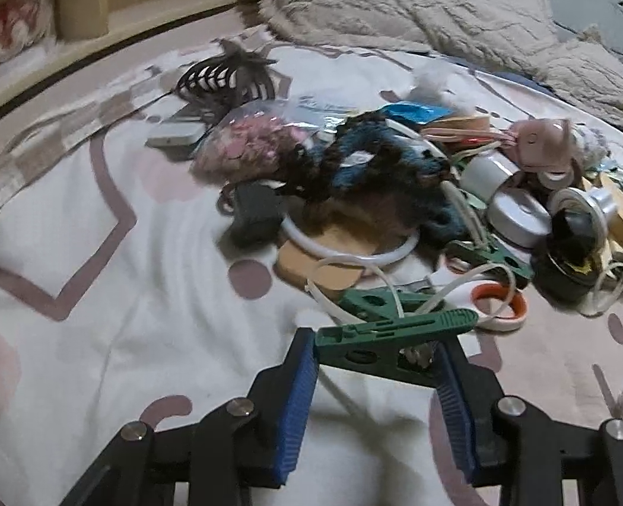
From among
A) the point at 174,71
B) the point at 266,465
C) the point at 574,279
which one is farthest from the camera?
the point at 174,71

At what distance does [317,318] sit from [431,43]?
548 millimetres

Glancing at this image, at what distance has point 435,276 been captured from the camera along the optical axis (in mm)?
185

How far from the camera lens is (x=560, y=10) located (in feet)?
1.926

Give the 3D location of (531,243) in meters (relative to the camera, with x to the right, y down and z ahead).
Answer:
(0.143, -0.006, 0.208)

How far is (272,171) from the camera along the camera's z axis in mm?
210

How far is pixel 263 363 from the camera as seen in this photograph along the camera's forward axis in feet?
0.483

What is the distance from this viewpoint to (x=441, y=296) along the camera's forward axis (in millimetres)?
164

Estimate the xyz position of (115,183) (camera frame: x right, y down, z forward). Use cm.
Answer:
(-12.2, -4.1, 19.9)

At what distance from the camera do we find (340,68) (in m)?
0.383

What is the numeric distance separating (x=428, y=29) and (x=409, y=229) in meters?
0.481

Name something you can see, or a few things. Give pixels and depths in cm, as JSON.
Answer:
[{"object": "clip", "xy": [397, 334], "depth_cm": 10.4}]

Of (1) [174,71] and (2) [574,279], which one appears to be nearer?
(2) [574,279]

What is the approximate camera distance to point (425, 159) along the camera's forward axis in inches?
7.44

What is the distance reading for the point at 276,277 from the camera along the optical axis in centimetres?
17.9

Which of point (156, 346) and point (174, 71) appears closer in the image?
point (156, 346)

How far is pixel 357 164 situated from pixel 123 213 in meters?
0.134

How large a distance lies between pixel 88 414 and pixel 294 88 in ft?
1.047
